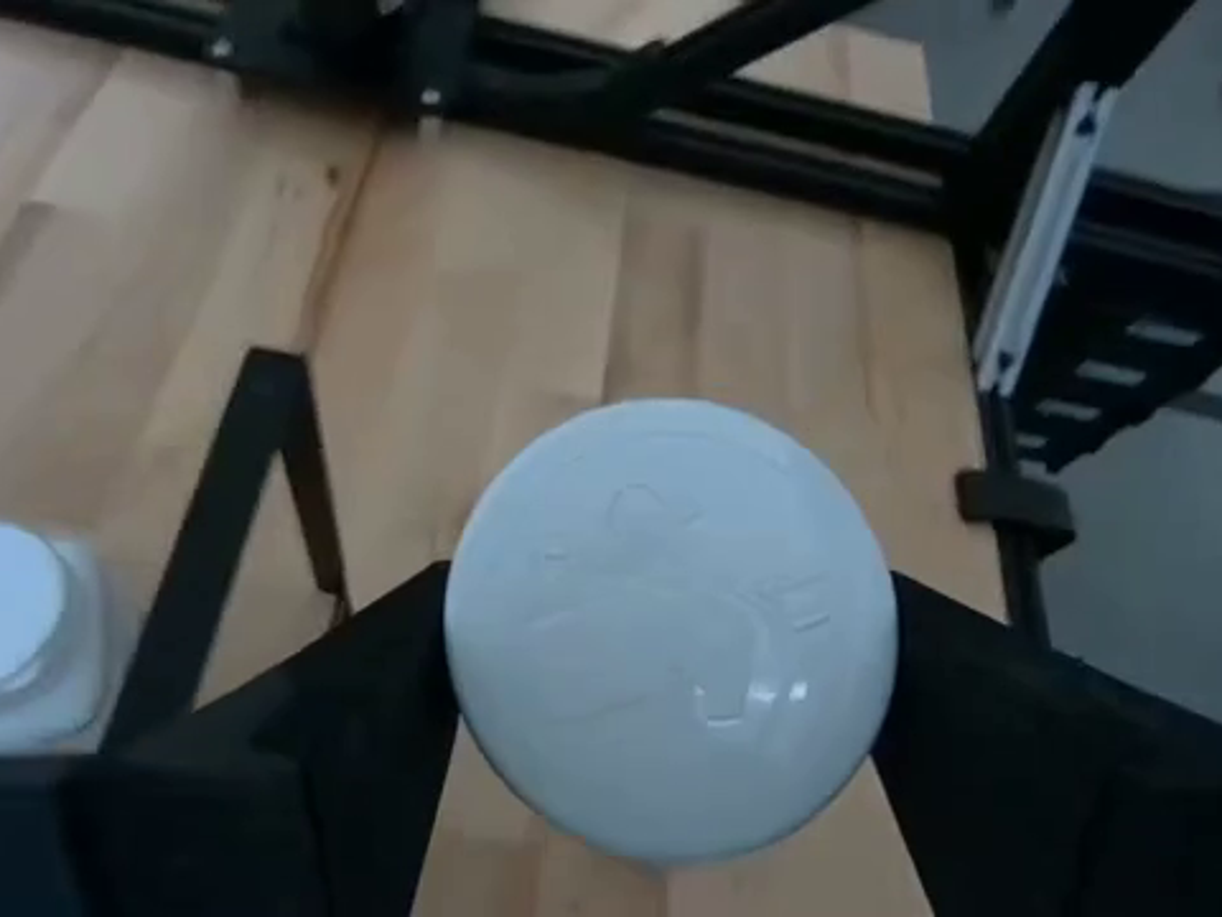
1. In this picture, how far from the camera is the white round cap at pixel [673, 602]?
3.4 in
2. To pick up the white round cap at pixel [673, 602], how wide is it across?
1.9 in
